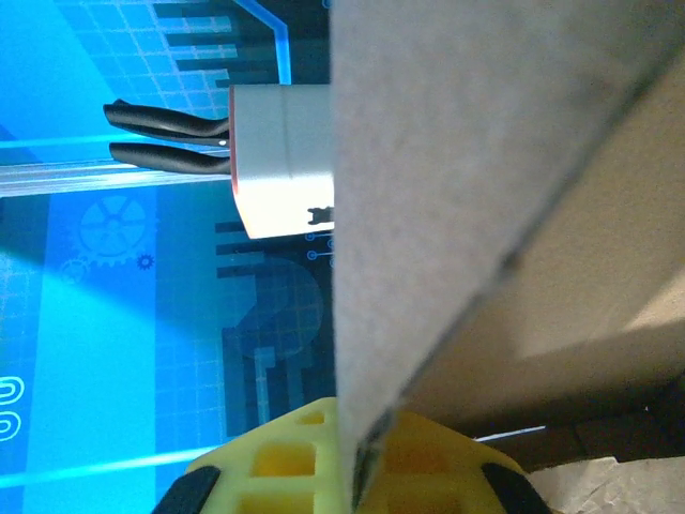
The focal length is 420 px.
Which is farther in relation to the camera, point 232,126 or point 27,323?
point 27,323

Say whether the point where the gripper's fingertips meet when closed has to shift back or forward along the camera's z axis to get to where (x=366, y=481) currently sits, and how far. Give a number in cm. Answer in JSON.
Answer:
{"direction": "back", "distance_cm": 3.7}

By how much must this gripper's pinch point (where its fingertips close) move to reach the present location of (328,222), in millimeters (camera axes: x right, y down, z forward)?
(-19, -77, 362)

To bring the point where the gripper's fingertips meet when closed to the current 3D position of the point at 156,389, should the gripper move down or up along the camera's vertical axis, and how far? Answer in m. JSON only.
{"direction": "down", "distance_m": 0.173}

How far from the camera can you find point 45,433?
644mm

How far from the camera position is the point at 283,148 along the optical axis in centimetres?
38.5

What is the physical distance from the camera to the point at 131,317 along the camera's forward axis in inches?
27.77

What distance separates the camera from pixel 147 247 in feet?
2.44

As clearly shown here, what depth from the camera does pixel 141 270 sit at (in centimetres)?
73.0

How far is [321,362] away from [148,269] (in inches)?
13.55

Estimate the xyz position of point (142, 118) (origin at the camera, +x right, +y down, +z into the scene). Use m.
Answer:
(-0.188, -0.134, 0.389)

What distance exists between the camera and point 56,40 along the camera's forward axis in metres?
0.52

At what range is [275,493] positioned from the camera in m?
0.06

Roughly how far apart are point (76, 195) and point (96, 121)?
172 millimetres

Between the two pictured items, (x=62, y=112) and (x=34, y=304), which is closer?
(x=62, y=112)

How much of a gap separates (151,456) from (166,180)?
1.552 feet

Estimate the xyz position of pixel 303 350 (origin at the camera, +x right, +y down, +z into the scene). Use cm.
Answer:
(-6.9, 15.1, 70.9)

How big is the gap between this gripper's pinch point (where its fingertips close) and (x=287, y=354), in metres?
0.63

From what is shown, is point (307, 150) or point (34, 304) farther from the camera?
point (34, 304)

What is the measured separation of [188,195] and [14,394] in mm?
425

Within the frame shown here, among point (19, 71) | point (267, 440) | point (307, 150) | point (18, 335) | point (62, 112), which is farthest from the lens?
point (18, 335)

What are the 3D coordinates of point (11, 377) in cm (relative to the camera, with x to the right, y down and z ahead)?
(-53.3, 18.6, 66.4)

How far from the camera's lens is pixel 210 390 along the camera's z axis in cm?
68.0

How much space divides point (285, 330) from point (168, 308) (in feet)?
0.67

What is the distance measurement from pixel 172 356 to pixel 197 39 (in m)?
0.48

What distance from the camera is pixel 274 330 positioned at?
715 millimetres

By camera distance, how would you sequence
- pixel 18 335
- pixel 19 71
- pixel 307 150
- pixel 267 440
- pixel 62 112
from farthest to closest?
pixel 18 335 > pixel 62 112 > pixel 19 71 > pixel 307 150 > pixel 267 440
